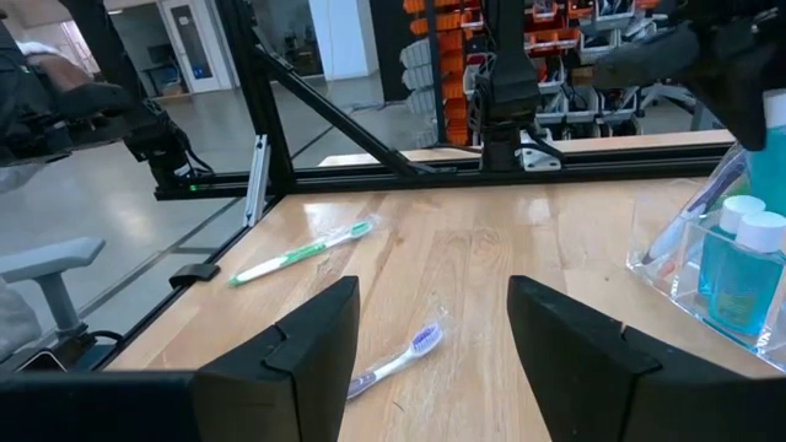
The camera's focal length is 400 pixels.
L/R offset from the jaws to the white cap seen at column 763, row 226: Right: 9 inches.
wrist image vertical delta from the gripper's centerline to the toothbrush seen at column 426, row 338: Down: 6 inches.
TCP to the white cap seen at column 763, row 226 along tool axis: 6 inches.
